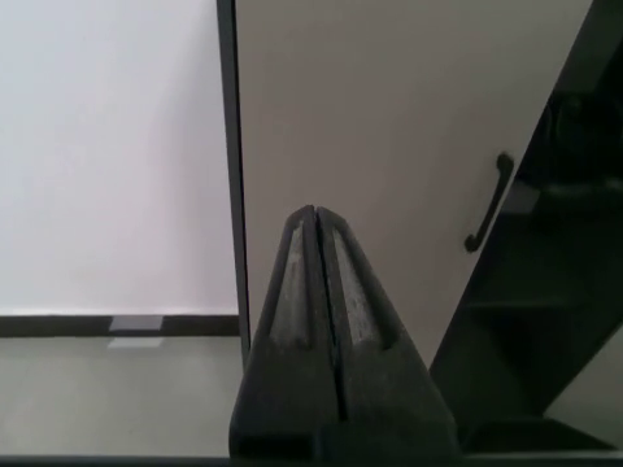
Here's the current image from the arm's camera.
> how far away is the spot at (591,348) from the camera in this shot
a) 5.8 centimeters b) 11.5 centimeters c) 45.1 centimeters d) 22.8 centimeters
c)
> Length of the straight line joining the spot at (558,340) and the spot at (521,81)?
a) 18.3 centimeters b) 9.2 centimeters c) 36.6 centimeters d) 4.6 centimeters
c)
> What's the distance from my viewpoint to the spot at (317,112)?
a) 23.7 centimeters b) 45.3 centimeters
a)
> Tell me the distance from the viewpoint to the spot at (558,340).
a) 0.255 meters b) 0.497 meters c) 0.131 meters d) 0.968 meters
b)
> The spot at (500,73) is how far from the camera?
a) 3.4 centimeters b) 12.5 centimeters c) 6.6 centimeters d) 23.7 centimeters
d)
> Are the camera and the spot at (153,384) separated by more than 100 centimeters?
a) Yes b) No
b)
